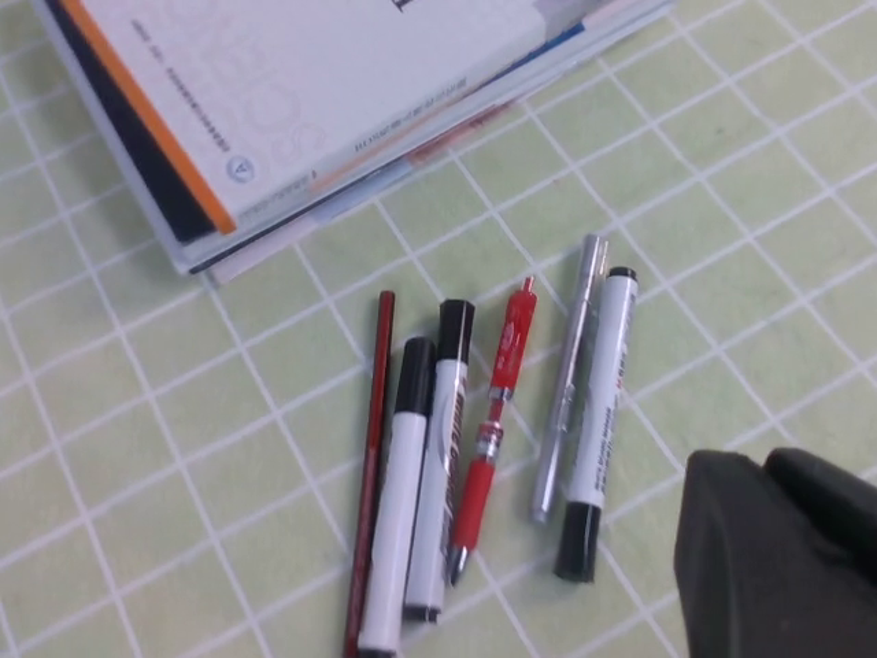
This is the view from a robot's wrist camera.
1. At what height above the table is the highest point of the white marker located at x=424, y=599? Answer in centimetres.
1.5 cm
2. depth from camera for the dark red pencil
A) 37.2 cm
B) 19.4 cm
A
